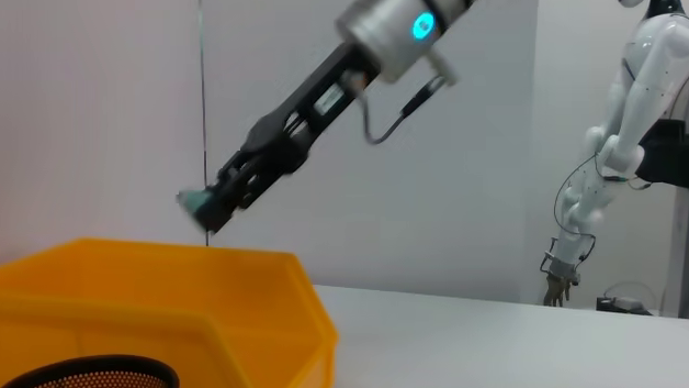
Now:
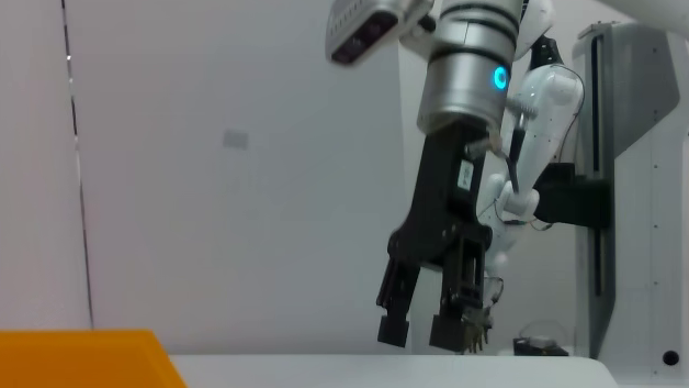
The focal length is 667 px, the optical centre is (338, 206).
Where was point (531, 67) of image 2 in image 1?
[648, 15]
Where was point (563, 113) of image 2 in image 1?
[680, 67]
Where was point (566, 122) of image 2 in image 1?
[683, 76]
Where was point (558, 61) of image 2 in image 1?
[679, 10]
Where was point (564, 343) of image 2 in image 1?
[651, 307]
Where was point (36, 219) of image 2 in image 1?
[166, 141]
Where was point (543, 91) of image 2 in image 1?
[661, 42]
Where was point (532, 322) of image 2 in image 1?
[618, 283]
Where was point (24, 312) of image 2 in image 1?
[153, 230]
